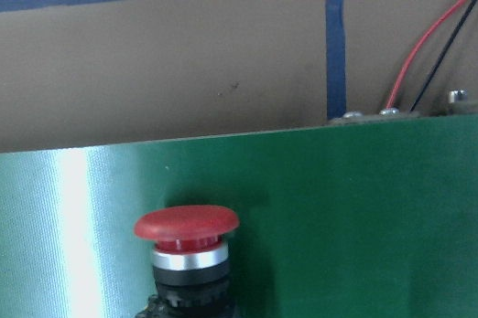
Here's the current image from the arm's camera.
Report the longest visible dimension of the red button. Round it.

4cm

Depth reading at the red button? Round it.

15cm

